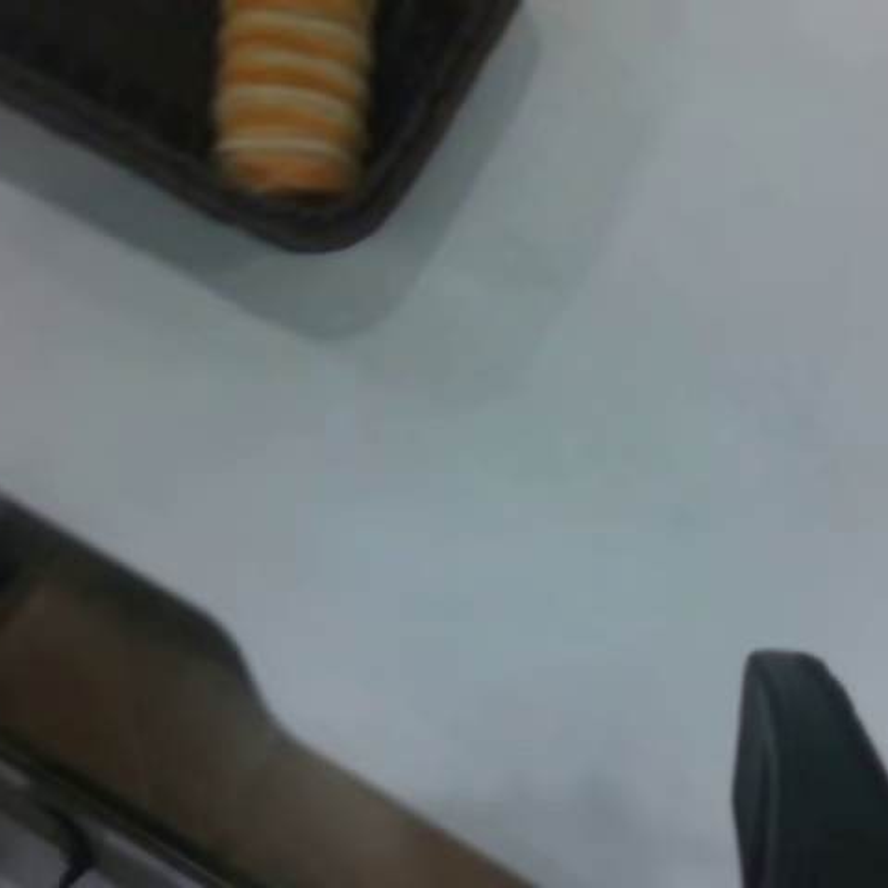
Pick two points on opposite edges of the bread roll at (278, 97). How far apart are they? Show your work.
Actual size ≈ 6.1 cm
Edges: (216, 93), (367, 103)
Size in pixels = √((367 − 216)² + (103 − 93)²) = 151 px
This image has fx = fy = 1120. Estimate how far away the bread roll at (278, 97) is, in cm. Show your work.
Depth = focal length × actual size ÷ size in pixels = 1120 × 6.1 ÷ 151 = 45.2 cm
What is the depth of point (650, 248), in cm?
51.0
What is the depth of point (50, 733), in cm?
125.9
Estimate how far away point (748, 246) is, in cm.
51.4
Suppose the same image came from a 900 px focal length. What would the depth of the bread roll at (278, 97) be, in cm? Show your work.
Depth = focal length × actual size ÷ size in pixels = 900 × 6.1 ÷ 151 = 36.4 cm
